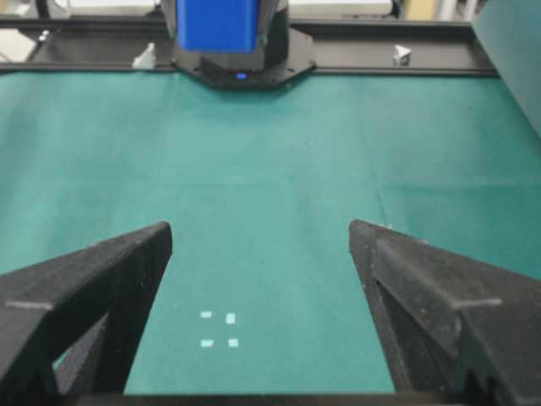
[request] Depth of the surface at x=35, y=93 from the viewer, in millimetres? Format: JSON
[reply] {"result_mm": 681}
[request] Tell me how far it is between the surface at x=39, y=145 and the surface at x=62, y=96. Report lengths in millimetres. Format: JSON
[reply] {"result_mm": 102}
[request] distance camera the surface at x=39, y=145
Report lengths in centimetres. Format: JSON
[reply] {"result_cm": 60.2}
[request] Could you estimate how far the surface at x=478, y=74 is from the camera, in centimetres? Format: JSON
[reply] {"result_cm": 75.2}
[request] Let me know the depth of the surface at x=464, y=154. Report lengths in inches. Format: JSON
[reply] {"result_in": 25.0}
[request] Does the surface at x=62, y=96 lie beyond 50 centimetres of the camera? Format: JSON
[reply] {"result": true}
